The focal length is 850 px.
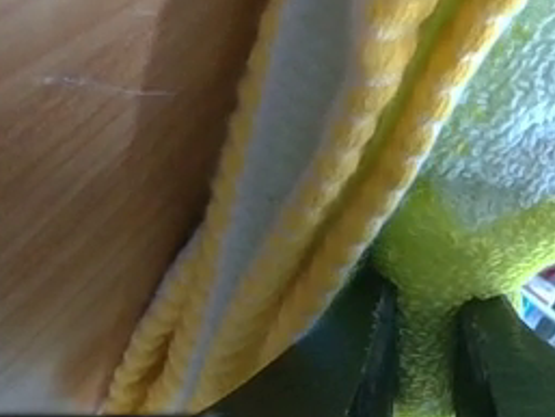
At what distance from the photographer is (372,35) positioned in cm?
8.7

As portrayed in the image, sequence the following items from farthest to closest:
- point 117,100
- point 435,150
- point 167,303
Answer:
point 167,303 → point 435,150 → point 117,100

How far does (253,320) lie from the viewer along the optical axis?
0.121 meters

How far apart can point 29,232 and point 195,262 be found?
0.042 m

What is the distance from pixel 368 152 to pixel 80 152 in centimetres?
3.7

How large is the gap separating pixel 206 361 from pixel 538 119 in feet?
0.197

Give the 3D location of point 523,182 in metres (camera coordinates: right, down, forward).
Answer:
(0.032, -0.003, 0.106)

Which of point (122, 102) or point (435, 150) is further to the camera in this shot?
point (435, 150)

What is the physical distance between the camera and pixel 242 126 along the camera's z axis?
3.99 inches

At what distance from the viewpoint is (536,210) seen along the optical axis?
10.8 cm

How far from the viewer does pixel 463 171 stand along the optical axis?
0.106 m

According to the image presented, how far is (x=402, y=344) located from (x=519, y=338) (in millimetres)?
28

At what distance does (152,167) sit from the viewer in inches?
3.90

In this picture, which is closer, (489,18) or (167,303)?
(489,18)

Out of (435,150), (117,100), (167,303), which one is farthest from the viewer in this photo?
(167,303)

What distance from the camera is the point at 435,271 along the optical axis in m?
0.117

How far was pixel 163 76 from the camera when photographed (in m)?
0.085

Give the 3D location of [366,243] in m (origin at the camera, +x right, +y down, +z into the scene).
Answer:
(0.012, 0.005, 0.111)

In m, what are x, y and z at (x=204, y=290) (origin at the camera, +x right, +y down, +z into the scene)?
(-0.009, 0.011, 0.119)

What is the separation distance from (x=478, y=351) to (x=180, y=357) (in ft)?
0.158

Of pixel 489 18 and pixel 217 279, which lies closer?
pixel 489 18

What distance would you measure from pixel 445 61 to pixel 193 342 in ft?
0.188

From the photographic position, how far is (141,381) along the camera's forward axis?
14.0 centimetres
